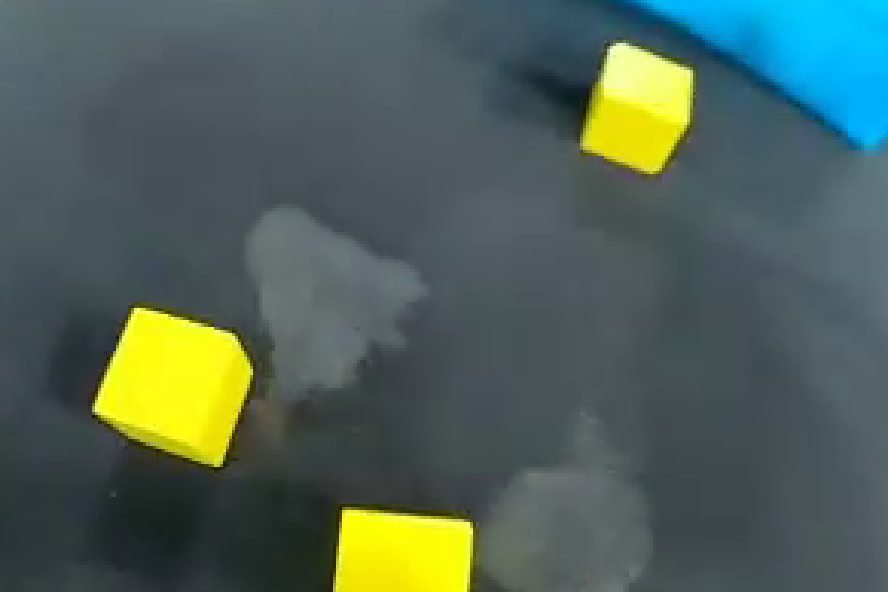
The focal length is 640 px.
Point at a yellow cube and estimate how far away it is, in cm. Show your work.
Pixel: (172, 392)
Endpoints: (153, 447), (197, 323)
Apparent span = sqrt((197 - 153)^2 + (447 - 323)^2) = 132 px
True span: about 3.3 cm
Depth = focal length * true span / apparent span = 640 * 3.3 / 132 = 16.0 cm
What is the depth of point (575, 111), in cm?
22.3
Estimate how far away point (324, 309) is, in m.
0.193
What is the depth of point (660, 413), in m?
0.186
